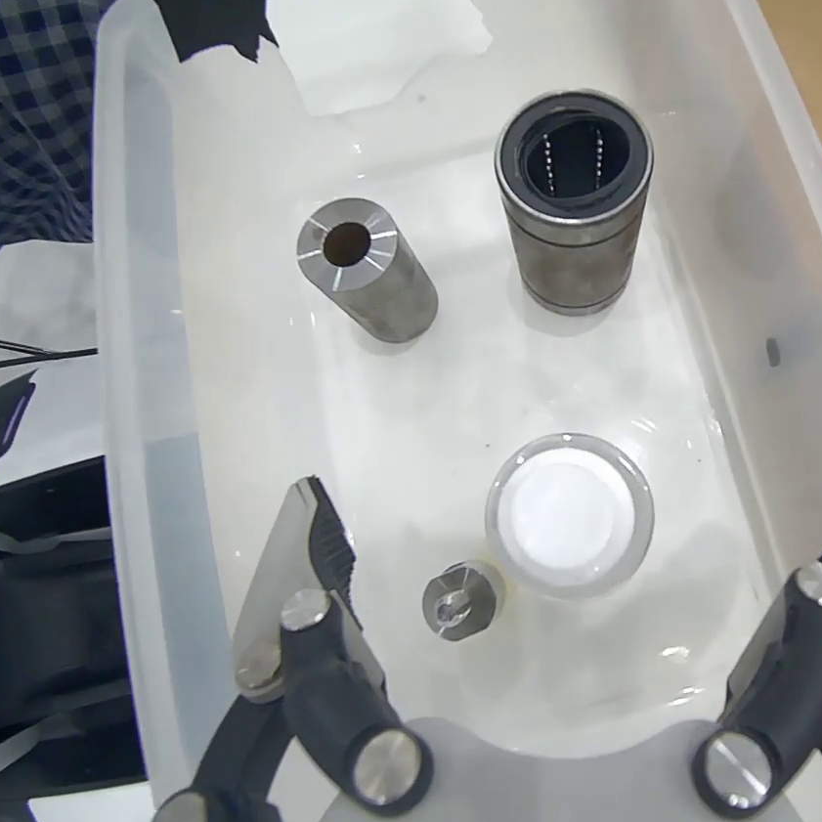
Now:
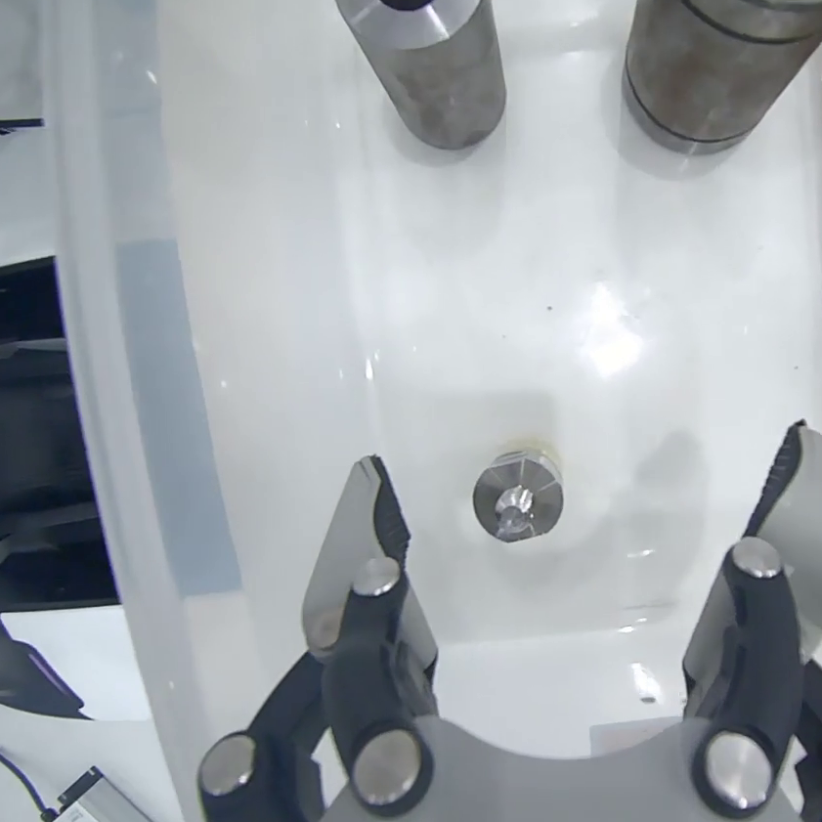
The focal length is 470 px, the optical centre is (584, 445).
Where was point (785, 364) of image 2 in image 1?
[688, 458]
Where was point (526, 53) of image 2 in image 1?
[450, 269]
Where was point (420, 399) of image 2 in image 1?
[389, 534]
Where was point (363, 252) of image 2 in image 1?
[339, 426]
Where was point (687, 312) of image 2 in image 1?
[598, 431]
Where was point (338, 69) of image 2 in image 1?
[316, 300]
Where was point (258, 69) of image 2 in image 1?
[258, 307]
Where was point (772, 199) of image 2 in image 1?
[650, 335]
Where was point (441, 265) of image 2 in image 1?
[399, 426]
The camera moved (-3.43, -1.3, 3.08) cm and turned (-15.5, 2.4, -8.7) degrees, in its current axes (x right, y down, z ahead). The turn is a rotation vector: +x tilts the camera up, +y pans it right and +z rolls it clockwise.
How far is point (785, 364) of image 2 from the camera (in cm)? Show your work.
Match in image 1: (688, 458)
Lens distortion: small
With the camera's turn undone = (688, 458) rotated by (15.5, -2.4, 8.7) degrees = (676, 344)
Disparity in x = 676 − 785 = -109 px
Pixels from centre = 676 − 584 = 92 px
Depth = (focal length × move right − pixels from centre × move ahead) ÷ disparity = (470 × (-3.43) − 92 × 3.08) ÷ (-109) = (-1612.1 − 283.36) ÷ (-109) = -1895.46 ÷ (-109) = 17.4 cm
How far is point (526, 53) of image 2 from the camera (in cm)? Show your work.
Match in image 1: (450, 269)
Lens distortion: too large to triangulate
Depth ≈ 15.5 cm
